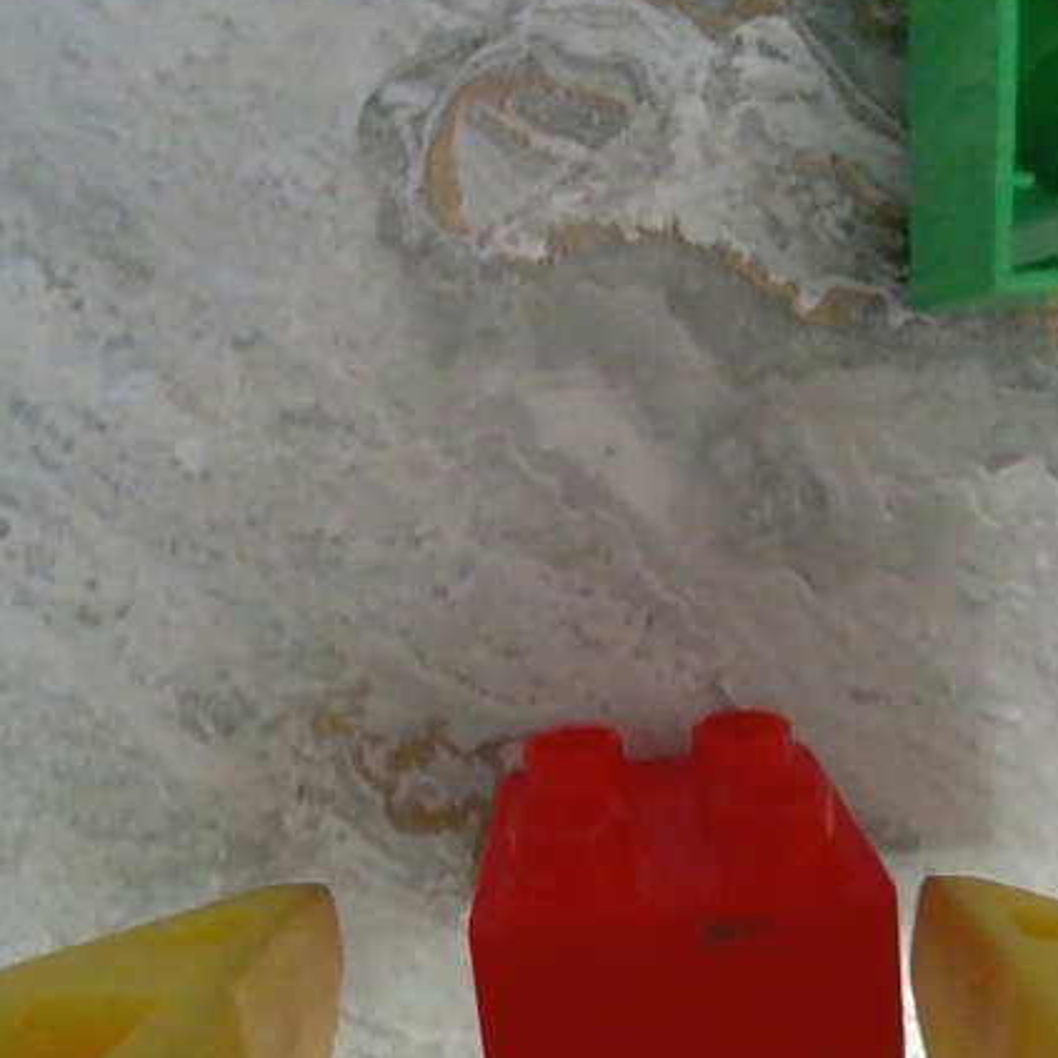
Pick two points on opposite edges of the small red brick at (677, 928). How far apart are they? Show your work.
Physical span: about 3.1 cm
Endpoints: (472, 948), (895, 907)
Apparent span = sqrt((895 - 472)^2 + (948 - 907)^2) = 425 px
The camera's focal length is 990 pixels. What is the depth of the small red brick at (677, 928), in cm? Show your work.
Depth = focal length * physical span / apparent span = 990 * 3.1 / 425 = 7.2 cm
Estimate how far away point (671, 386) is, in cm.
9.5
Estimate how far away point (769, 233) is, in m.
0.093
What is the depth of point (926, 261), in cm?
8.7
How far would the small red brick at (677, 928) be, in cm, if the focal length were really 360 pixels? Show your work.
Depth = focal length * physical span / apparent span = 360 * 3.1 / 425 = 2.6 cm
